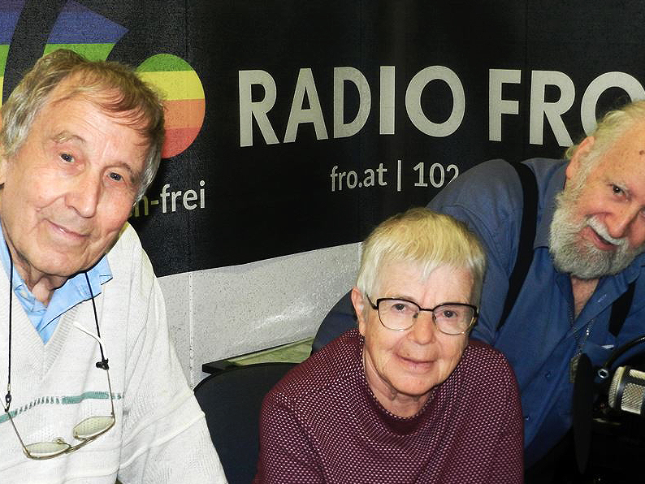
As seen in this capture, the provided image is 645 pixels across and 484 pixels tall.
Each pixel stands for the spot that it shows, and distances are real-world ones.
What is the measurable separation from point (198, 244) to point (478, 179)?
1810 millimetres

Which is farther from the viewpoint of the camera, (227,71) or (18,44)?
(227,71)

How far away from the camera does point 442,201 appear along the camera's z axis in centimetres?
217

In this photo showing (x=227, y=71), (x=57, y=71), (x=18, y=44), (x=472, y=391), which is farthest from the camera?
(x=227, y=71)

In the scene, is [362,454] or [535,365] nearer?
[362,454]

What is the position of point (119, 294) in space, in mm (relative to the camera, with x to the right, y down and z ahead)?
(-356, 92, 1745)

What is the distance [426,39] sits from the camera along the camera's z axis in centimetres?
423

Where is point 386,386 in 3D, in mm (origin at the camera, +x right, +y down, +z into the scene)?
(120, 273, 1859)

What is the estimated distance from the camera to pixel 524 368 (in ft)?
7.16

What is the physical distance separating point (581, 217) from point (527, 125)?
76.9 inches

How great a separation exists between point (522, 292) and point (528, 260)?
7 cm

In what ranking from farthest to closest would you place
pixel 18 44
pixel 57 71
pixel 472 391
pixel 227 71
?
pixel 227 71 → pixel 18 44 → pixel 472 391 → pixel 57 71

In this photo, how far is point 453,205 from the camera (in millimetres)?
2118

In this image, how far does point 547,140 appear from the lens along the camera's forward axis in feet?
12.8

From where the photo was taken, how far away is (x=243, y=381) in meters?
2.08

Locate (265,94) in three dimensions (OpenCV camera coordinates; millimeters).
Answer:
(-225, -579, 3875)

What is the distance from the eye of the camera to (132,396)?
178 centimetres

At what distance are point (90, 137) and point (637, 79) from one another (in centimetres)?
260

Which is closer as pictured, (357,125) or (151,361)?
(151,361)

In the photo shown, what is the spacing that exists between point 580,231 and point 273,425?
78cm

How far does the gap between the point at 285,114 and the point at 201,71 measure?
0.46m

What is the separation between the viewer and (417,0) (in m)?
4.23

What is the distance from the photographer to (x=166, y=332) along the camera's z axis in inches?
72.0
